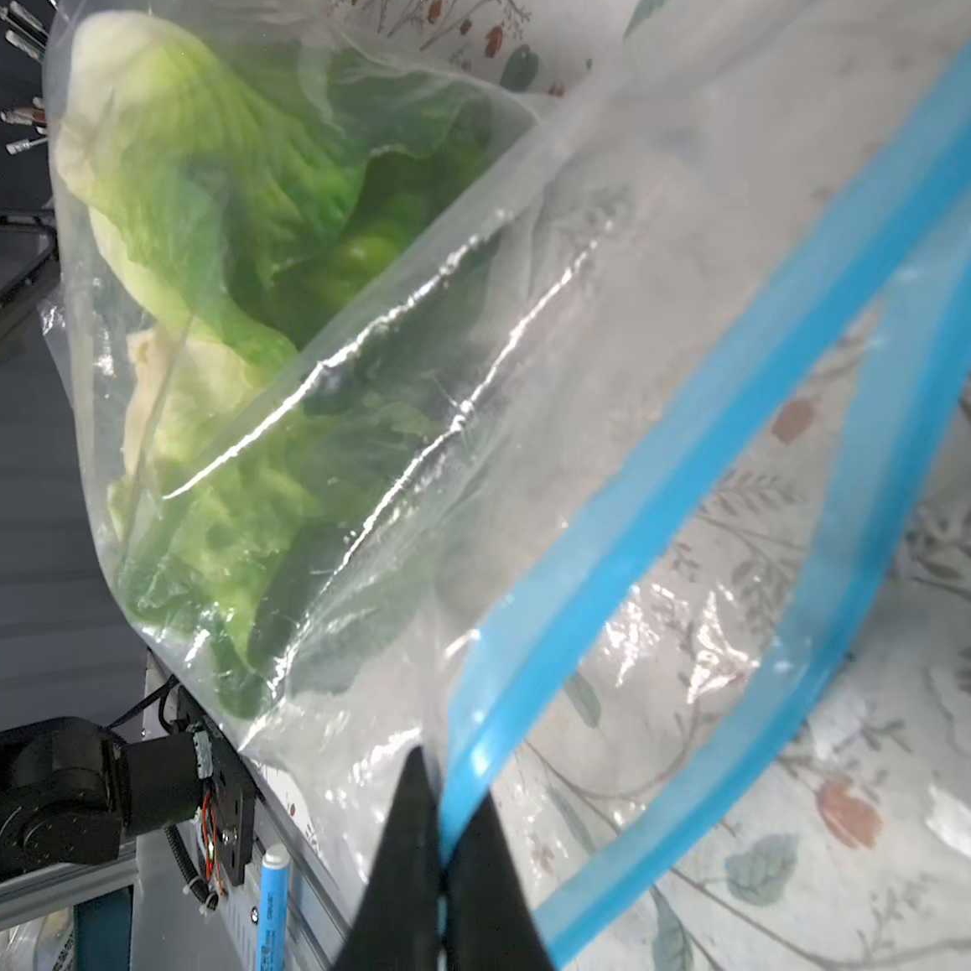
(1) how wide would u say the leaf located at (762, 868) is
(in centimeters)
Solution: 1.5 centimeters.
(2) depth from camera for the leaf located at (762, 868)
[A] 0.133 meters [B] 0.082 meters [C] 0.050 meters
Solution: A
